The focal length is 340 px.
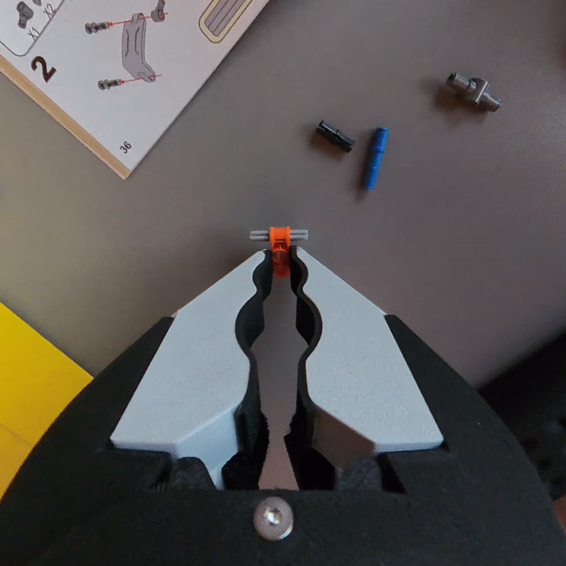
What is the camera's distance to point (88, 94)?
0.414 feet

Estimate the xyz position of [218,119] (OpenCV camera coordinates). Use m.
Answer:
(-0.026, -0.064, 0.134)

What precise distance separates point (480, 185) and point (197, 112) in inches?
4.92

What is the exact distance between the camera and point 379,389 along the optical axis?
0.07 metres

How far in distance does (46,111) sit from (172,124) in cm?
4.6

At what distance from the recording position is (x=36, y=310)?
0.16 metres

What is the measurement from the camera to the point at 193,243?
0.15 meters

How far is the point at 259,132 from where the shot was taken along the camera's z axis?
13.7cm

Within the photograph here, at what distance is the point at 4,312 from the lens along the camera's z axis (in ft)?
0.49

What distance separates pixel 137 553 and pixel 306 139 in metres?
0.14

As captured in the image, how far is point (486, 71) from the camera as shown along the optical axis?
13.4 centimetres

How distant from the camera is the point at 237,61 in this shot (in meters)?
0.13

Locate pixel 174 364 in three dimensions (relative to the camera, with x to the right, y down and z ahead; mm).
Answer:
(-26, 20, 81)

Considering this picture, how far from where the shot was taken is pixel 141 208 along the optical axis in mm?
144

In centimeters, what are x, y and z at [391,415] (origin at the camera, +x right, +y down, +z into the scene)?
(2.2, 2.7, 6.9)

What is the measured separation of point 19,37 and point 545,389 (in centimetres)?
27.2

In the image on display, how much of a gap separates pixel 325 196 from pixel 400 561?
12.7 cm

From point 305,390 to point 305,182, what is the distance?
0.10 meters
